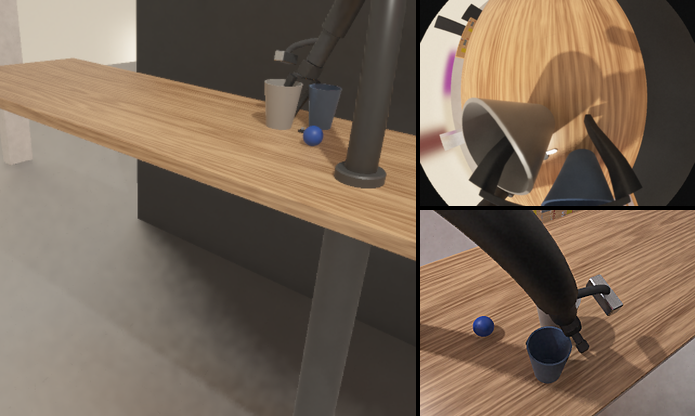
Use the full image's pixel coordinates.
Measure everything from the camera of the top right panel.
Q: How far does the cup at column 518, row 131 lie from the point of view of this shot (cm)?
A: 4.5 centimeters
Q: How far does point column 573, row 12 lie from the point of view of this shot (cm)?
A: 11.6 centimeters
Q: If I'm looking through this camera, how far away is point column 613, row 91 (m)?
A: 0.117 meters
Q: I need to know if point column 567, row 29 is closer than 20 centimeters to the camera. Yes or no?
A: Yes
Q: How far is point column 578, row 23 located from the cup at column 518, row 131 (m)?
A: 0.180 meters
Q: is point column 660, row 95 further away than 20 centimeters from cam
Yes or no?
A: Yes
